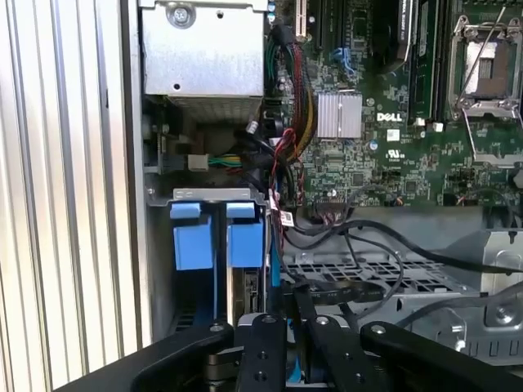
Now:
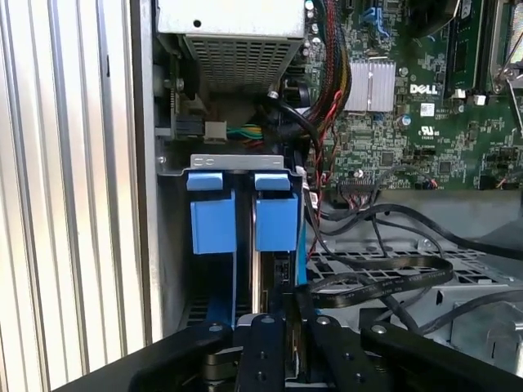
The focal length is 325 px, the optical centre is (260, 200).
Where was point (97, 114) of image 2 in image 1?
[97, 142]
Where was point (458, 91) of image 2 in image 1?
[419, 119]
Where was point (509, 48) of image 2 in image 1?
[464, 80]
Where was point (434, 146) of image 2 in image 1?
[400, 167]
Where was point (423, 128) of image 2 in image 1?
[390, 151]
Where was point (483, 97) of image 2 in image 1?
[441, 125]
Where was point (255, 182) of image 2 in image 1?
[226, 210]
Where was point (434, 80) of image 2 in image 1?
[398, 109]
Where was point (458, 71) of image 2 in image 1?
[418, 102]
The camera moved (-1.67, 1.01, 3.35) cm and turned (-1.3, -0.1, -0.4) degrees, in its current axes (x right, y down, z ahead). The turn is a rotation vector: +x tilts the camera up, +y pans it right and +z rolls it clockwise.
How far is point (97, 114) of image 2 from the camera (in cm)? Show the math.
In image 1: (97, 142)
Lens distortion: small
Corrected for the turn = (97, 142) rotated by (1.3, 0.1, 0.4) degrees = (97, 133)
Parallax in y = 133 - 114 = 19 px
Pixels from centre = 133 - 200 = -67 px
Depth = (focal length · move down - pixels from centre · move ahead) / parallax = (325 · 1.01 - (-67) · 3.35) / 19 = (328.25 - (-224.45)) / 19 = 552.7 / 19 = 29.1 cm
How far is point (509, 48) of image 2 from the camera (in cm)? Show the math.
In image 1: (464, 80)
Lens distortion: small
Corrected for the turn = (464, 80) rotated by (1.3, 0.1, 0.4) degrees = (467, 73)
Parallax in x = 467 - 509 = -42 px
Pixels from centre = 467 - 260 = 207 px
Depth = (focal length · move right - pixels from centre · move ahead) / parallax = (325 · (-1.67) - 207 · 3.35) / (-42) = (-542.75 - 693.45) / (-42) = -1236.2 / (-42) = 29.4 cm
